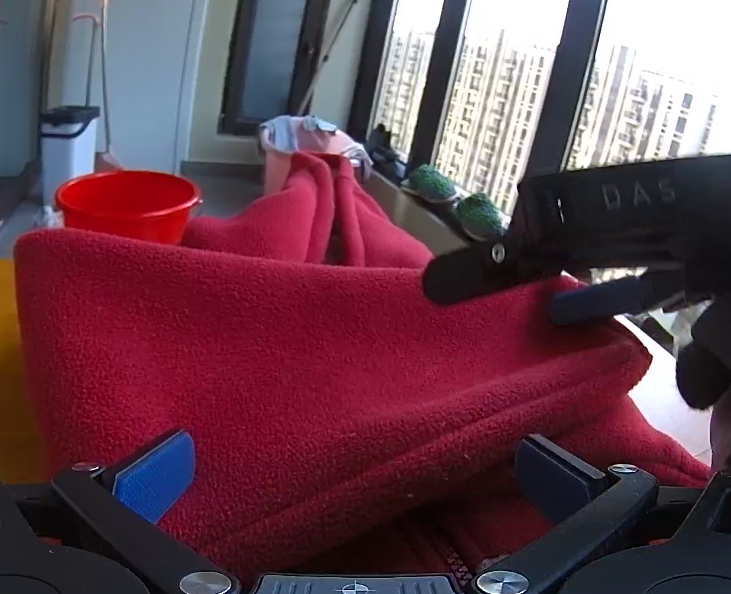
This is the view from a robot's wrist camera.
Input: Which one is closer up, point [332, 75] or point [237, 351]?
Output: Point [237, 351]
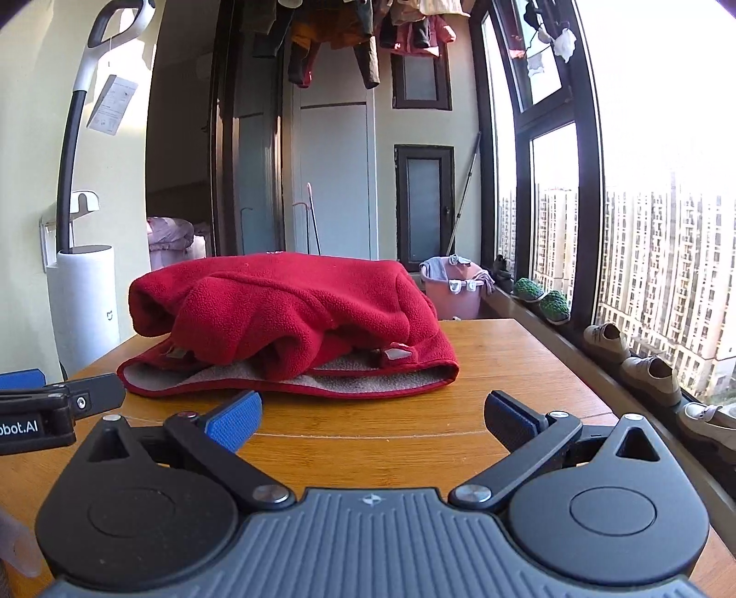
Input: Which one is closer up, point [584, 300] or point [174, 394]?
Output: Point [174, 394]
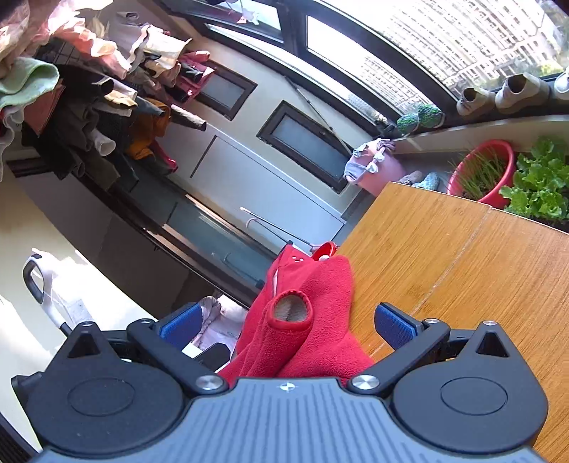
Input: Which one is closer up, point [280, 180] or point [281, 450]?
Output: Point [281, 450]
